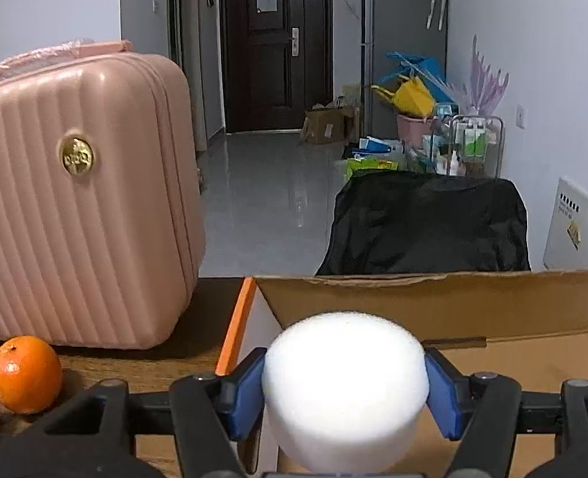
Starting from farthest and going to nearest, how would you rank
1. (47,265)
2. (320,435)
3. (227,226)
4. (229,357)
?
(227,226)
(47,265)
(229,357)
(320,435)

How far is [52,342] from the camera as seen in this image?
13.10 inches

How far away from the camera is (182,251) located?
0.347 meters

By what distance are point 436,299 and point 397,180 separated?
80.7 cm

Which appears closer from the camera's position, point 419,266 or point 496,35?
point 419,266

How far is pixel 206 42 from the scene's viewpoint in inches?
147.10

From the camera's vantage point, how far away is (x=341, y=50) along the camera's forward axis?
4166 millimetres

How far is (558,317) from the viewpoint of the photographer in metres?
0.312

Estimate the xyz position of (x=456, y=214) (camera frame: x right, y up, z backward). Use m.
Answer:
(0.411, 0.065, -1.031)

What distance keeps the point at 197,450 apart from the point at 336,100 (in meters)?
4.594

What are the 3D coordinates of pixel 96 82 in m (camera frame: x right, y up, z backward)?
(-0.128, 0.098, -0.238)

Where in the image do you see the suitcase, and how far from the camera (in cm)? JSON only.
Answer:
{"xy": [48, 219], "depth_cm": 27.7}

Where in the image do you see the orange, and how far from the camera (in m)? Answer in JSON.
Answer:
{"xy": [26, 373], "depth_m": 0.263}

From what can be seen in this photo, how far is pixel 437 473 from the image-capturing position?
222mm

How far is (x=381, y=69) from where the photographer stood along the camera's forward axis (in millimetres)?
2568

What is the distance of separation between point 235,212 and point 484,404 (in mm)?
2640

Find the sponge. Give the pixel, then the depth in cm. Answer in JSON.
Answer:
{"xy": [347, 388], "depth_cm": 11.5}

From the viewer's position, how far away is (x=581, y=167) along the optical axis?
108.5 cm

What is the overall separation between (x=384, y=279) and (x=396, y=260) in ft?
2.622

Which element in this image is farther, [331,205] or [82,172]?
[331,205]
